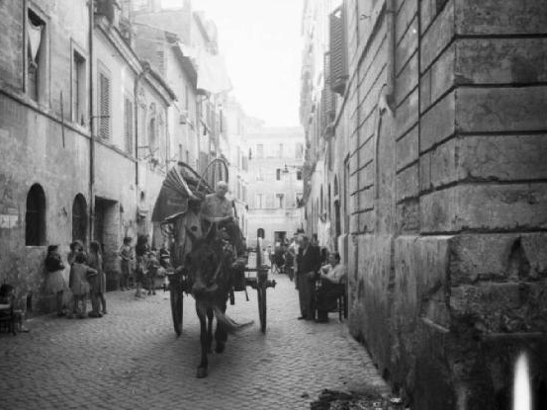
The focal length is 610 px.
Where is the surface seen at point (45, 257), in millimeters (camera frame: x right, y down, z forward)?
(-4853, 1113, 12863)

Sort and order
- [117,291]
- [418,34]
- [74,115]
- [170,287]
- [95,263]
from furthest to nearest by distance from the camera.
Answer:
[117,291] → [74,115] → [95,263] → [170,287] → [418,34]

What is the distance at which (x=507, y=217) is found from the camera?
13.0ft

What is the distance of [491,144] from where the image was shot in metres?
3.98

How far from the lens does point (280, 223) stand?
2494 inches

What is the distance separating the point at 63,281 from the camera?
504 inches

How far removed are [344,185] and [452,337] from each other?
10725 millimetres

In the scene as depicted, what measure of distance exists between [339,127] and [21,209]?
26.8ft

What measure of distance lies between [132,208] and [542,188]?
18.2 m

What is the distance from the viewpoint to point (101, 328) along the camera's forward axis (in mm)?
10749

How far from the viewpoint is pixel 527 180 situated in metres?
3.98

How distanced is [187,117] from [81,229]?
1629 cm

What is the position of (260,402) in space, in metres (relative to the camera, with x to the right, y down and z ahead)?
(-0.12, 1.89, 5.82)

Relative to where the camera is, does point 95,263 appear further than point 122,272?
No

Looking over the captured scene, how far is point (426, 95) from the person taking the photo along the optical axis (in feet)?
15.5

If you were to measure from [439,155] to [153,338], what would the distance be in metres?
6.48

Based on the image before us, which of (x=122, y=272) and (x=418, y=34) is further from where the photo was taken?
(x=122, y=272)

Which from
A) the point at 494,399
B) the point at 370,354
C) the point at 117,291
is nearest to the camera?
the point at 494,399

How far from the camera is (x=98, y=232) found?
18.6 meters

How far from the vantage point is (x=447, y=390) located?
402 cm

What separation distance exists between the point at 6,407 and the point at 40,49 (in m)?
9.68

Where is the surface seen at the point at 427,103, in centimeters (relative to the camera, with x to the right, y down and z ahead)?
(118, -78, 468)
